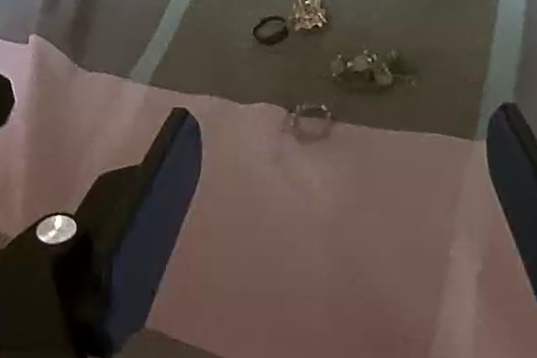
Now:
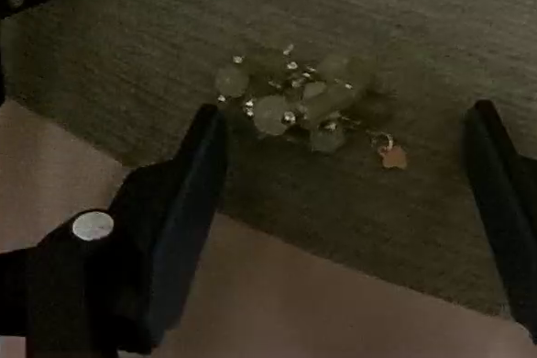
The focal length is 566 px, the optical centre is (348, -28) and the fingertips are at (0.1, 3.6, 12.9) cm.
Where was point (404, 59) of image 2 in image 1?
[413, 51]
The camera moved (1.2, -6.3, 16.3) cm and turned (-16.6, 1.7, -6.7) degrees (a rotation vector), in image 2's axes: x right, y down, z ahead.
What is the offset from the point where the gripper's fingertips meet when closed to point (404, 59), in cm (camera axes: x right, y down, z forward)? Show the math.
In image 1: (413, 51)
Lens distortion: small
Without the rotation = (413, 51) rotated by (16.6, -1.7, 6.7) degrees = (396, -108)
Disparity in y = -108 - 59 = -167 px
Pixels from centre = -108 - (-28) = -80 px
Depth = (focal length · move down - pixels from centre · move ahead) / disparity = (566 · (-6.3) - (-80) · 16.3) / (-167) = (-3565.8 - (-1304)) / (-167) = -2261.8 / (-167) = 13.5 cm
Right of the camera = (x - centre x) · depth / focal length = (404 - 348) · 13.5 / 566 = 1.3 cm
Down from the camera = (y - centre y) · depth / focal length = (59 - (-28)) · 13.5 / 566 = 2.1 cm
Offset = (right, down, depth) - fingertips = (1.3, 2.1, 13.5) - (0.1, 3.6, 12.9) = (1.2, -1.5, 0.6) cm
Is that point where the fingertips would close? maybe
